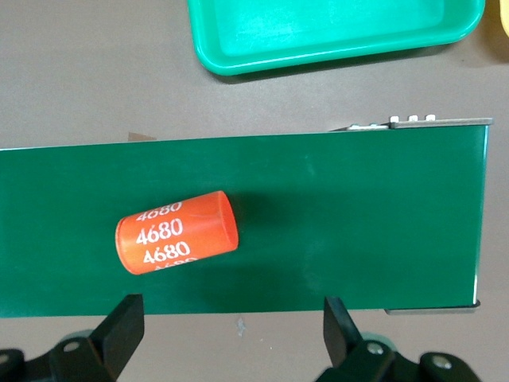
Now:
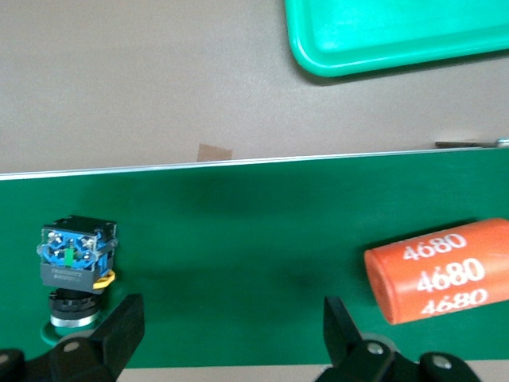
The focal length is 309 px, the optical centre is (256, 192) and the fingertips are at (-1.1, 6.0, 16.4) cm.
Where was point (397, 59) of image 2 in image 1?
[284, 60]
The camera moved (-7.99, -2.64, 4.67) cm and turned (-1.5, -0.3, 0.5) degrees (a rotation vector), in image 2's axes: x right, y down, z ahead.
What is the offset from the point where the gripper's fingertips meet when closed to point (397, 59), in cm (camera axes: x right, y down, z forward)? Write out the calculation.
Match in image 1: (284, 60)
Lens distortion: small
Corrected for the turn = (284, 60) rotated by (1.5, 0.3, -0.5) degrees = (285, 50)
Shift in x = 285 - 397 = -112 px
Pixels from centre = 285 - 256 = 29 px
Depth = (focal length × move right - pixels from centre × move ahead) / shift = (309 × (-7.99) - 29 × 4.67) / (-112) = (-2468.91 - 135.43) / (-112) = -2604.34 / (-112) = 23.3 cm
Right of the camera ≈ 10.7 cm
Down from the camera ≈ -10.1 cm
Offset = (right, down, depth) - fingertips = (10.7, -10.1, 23.3) - (-1.1, 6.0, 16.4) = (11.8, -16.1, 6.9) cm
Between the fingers? no
